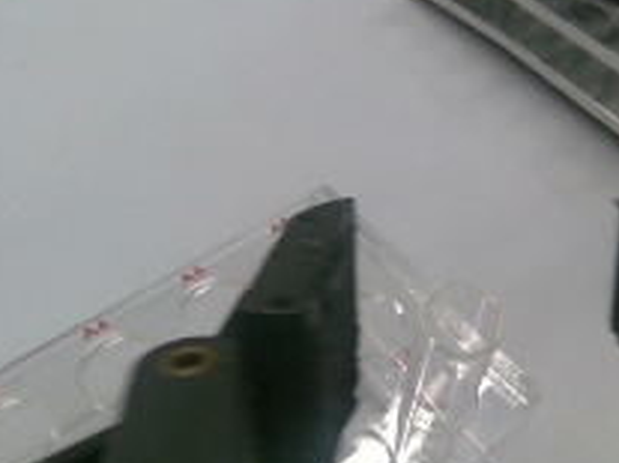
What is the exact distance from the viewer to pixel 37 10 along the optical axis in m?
0.353

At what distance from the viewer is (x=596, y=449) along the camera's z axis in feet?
0.643

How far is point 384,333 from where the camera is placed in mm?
149

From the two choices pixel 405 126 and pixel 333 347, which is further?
pixel 405 126

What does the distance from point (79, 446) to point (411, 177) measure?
0.216 metres

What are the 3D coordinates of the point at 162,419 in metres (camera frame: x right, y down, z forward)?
(-0.014, 0.019, 0.067)

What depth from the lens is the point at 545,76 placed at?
295 mm

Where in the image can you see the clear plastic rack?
(109, 362)

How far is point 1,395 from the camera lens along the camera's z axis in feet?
0.473

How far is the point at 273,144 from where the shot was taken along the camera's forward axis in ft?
0.947

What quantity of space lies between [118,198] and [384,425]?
17.2 centimetres

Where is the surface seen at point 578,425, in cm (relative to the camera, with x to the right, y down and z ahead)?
(8.9, 6.4, 20.2)

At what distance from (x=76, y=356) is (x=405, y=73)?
0.222 meters

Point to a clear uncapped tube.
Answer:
(456, 339)

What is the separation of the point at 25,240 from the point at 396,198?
140mm

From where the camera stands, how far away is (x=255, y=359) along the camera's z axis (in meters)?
0.079

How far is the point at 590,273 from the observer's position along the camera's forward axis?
0.239 m

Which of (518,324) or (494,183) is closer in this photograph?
(518,324)

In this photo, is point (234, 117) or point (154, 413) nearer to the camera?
point (154, 413)
